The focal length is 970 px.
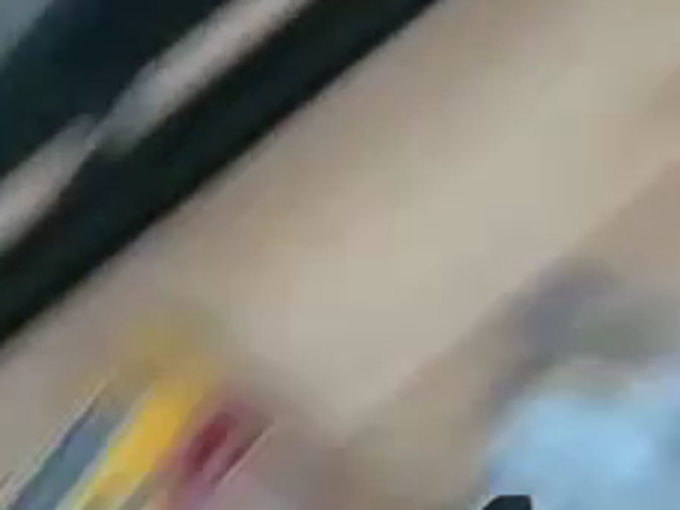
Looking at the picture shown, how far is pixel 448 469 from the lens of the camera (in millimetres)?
299

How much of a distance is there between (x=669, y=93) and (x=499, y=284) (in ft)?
0.28

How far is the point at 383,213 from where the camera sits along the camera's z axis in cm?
32.9

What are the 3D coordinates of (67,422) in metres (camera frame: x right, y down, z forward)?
(-0.085, 0.055, 0.339)

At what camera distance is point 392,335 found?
31.6cm

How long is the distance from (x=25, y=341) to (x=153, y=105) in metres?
0.09

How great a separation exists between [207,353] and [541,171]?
0.12 metres

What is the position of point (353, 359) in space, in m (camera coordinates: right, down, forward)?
(0.005, 0.034, 0.318)

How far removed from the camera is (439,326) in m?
0.31

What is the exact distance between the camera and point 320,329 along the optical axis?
0.32m

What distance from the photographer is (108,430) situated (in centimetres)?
33.4

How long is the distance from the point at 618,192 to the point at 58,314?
189 millimetres

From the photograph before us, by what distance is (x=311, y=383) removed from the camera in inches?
12.58

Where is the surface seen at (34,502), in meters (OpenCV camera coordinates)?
(-0.095, 0.080, 0.335)

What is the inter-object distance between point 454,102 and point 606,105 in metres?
0.05

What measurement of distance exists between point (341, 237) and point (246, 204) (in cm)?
3.5

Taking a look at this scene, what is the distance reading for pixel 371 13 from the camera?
1.111 feet

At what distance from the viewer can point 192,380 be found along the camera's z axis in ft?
1.09
